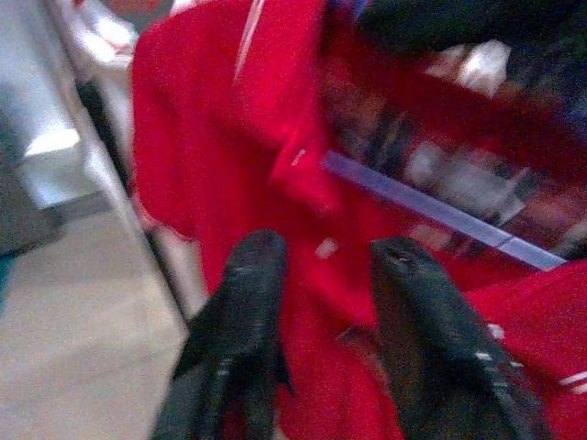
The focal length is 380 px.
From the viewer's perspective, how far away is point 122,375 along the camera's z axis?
0.87 meters

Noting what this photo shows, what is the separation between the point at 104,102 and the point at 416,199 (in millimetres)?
385

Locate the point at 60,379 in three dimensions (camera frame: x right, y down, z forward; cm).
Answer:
(-55.3, 37.3, 87.0)

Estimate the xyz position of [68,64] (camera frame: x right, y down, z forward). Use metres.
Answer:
(-0.241, -0.165, 0.393)

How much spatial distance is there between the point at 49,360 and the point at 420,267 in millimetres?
1085

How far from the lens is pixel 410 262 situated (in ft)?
0.26

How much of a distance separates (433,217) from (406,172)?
30mm

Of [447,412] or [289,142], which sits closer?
[447,412]

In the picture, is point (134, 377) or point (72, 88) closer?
point (72, 88)

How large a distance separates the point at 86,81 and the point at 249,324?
0.45 m

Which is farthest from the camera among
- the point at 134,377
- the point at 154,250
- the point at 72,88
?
the point at 134,377

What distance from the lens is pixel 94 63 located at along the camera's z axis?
41.8cm

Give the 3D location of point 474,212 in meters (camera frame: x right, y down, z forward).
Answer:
(0.095, -0.004, 0.198)

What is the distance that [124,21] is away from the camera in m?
0.42

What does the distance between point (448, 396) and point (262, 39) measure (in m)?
0.18

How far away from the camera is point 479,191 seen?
192 mm

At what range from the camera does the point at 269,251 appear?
0.284 feet

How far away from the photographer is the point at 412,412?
0.07 metres

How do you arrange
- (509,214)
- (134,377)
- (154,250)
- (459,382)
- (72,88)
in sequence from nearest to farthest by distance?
(459,382)
(509,214)
(72,88)
(154,250)
(134,377)

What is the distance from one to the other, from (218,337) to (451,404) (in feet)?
0.13

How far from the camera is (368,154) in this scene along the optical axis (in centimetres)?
21.1

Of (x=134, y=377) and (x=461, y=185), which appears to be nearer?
(x=461, y=185)

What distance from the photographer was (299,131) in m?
0.20
